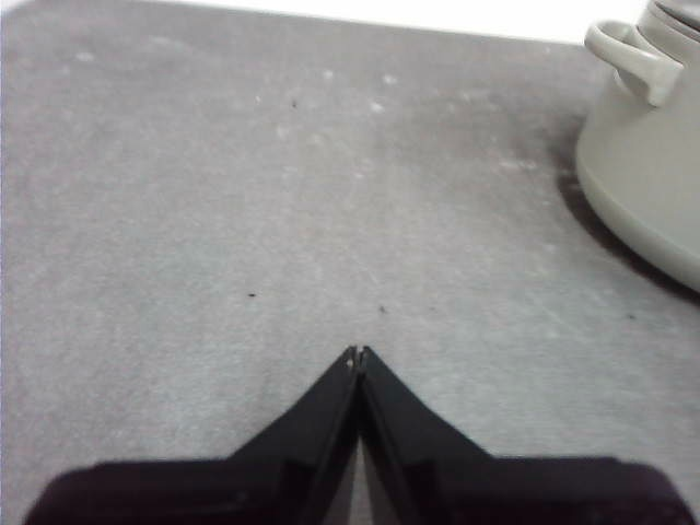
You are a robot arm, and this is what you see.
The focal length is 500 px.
In this picture, how far from the camera is point <476, 288>? Answer: The depth of point <476, 288> is 0.30 m.
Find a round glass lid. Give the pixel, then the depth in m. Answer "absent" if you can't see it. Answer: absent
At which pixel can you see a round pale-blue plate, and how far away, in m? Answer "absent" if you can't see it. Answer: absent
Tell me how far into the scene the pot at <644, 164> sits, measured from the camera. Answer "absent" if you can't see it. Answer: The camera sees the pot at <644, 164> at a depth of 0.30 m.
